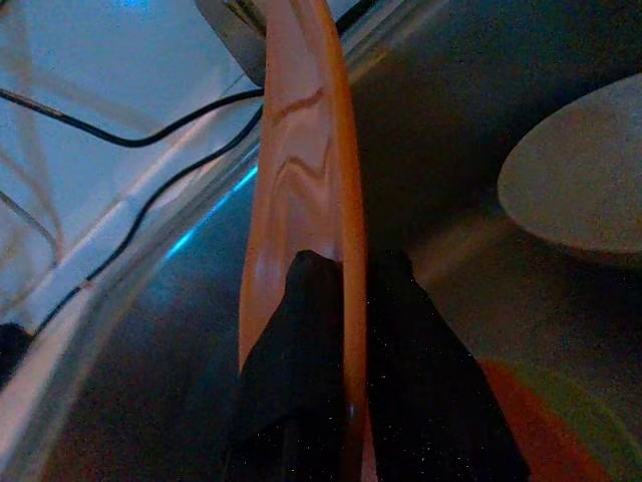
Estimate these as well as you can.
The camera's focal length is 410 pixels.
Input: How far back from the lens is the surface at (x=499, y=233)?
Output: around 329 mm
Input: How much distance separates the camera from the surface at (x=621, y=401)?
Output: around 221 mm
Input: How far do you reckon the surface at (x=85, y=127) is from the surface at (x=499, y=233)?
Output: around 335 mm
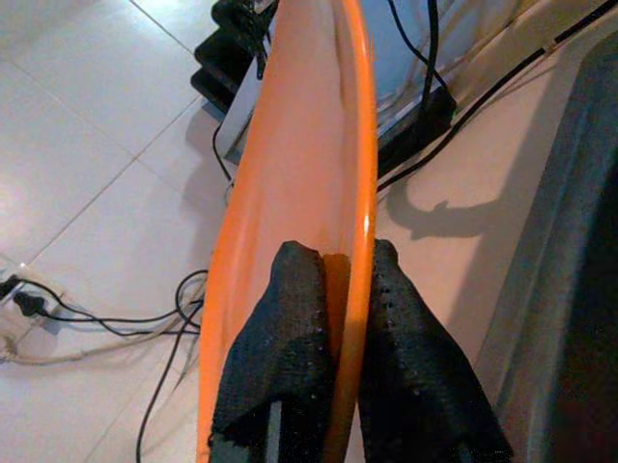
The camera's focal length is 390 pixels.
Input: How far back from the lens is the surface at (x=517, y=388)?
Output: around 162 mm
Input: How much distance separates the camera from the surface at (x=536, y=393)?
Output: around 156 mm
Input: How far do you reckon the surface at (x=34, y=296) is from the surface at (x=59, y=303)?
Output: around 41 mm
